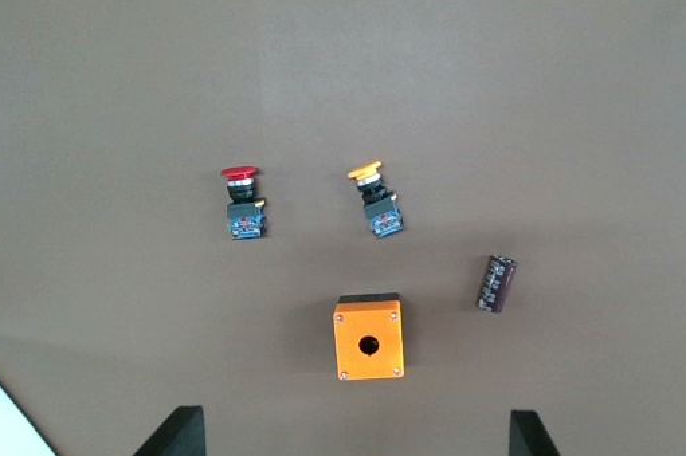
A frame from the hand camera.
The approach-axis offset between the TCP and the orange box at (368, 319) is 39 cm.
